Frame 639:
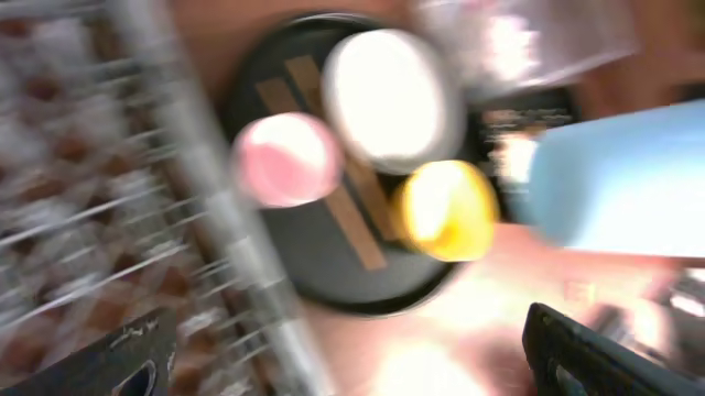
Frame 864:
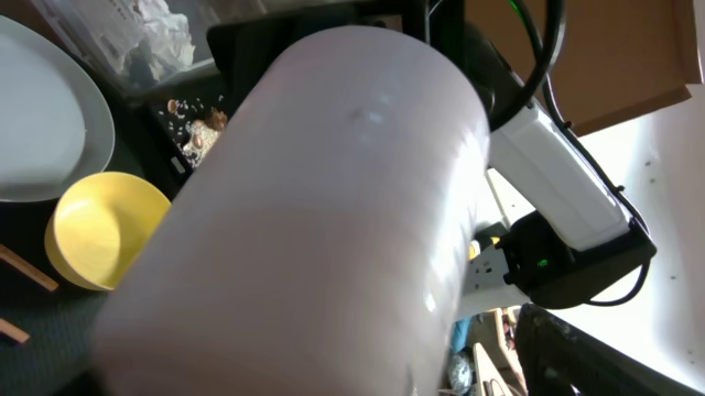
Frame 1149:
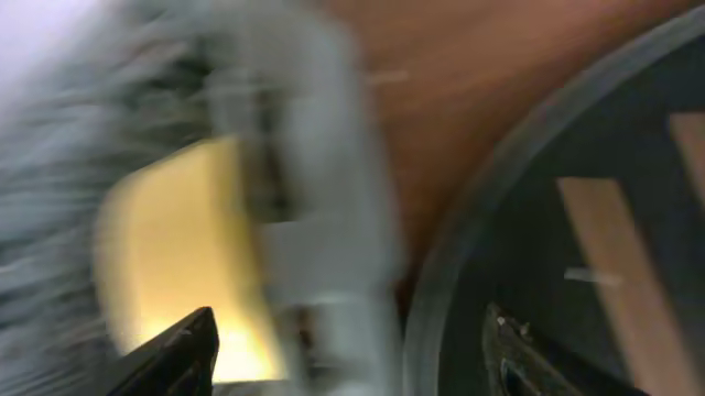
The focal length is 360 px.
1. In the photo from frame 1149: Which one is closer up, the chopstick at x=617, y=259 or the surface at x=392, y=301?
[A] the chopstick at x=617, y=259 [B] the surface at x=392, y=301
A
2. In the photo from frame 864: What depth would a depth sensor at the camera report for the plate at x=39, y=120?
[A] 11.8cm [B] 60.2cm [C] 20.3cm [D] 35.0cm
D
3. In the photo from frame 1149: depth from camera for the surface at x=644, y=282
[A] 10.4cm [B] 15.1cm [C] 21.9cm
B
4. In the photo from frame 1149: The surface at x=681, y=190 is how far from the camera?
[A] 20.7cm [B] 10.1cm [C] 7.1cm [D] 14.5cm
D
